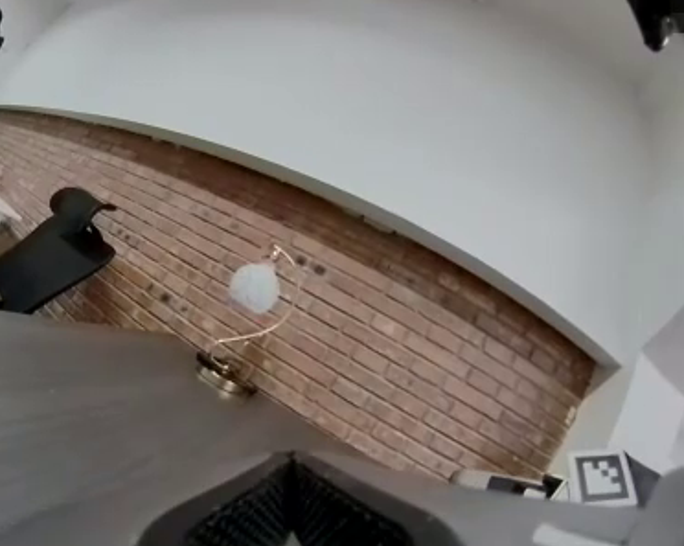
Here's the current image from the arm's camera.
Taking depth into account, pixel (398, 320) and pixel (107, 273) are 45 inches apart.
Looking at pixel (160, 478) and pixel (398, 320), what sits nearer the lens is pixel (160, 478).
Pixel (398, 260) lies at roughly 37 inches from the camera.
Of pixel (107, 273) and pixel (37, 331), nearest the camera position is pixel (37, 331).
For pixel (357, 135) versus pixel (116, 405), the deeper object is pixel (357, 135).
